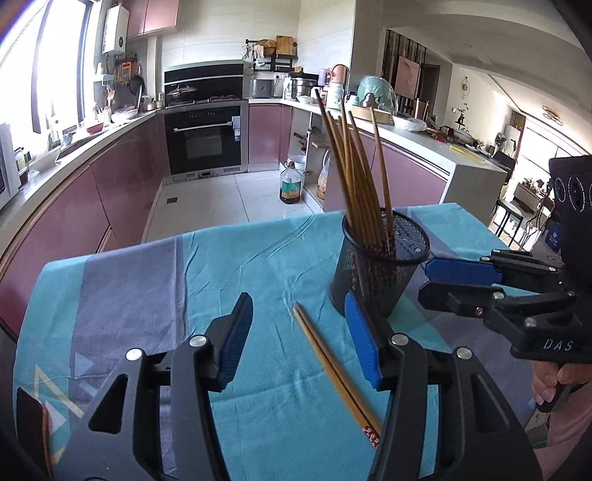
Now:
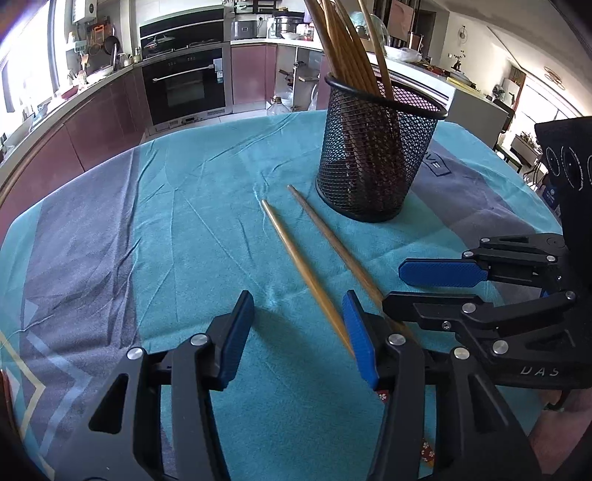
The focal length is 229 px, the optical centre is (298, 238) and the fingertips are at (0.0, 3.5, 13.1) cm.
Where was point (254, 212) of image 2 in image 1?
[285, 317]
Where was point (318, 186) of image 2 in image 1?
[331, 294]
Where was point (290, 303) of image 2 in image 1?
[310, 383]
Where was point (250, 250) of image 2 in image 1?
[283, 346]
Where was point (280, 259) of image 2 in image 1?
[304, 353]
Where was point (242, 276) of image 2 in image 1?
[278, 364]
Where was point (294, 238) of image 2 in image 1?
[315, 335]
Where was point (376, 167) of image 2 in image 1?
[375, 289]
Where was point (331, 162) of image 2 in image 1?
[341, 272]
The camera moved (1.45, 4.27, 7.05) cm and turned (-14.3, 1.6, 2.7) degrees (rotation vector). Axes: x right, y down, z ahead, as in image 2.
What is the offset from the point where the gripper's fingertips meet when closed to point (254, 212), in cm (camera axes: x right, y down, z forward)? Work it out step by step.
Same point in image 1: (285, 317)
Lens distortion: too large to triangulate
Estimated depth ≈ 16.6 cm
Right of the camera = (x - centre x) * depth / focal length = (254 - 298) * 16.6 / 229 = -3.2 cm
Down from the camera = (y - centre y) * depth / focal length = (212 - 238) * 16.6 / 229 = -1.9 cm
Offset = (right, down, depth) - fingertips = (-3.2, -1.9, 16.6) - (0.0, 3.5, 13.1) = (-3.2, -5.4, 3.5) cm
Between the fingers? no
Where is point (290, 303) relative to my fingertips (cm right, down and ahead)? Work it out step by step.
Same point in image 1: (310, 383)
Lens distortion: too large to triangulate
Estimated depth ≈ 12.5 cm
Right of the camera ≈ -0.5 cm
Down from the camera ≈ 3.7 cm
Offset = (right, down, depth) - fingertips = (-0.5, 3.7, 12.5) - (0.0, 3.5, 13.1) = (-0.5, 0.2, -0.6) cm
Between the fingers? yes
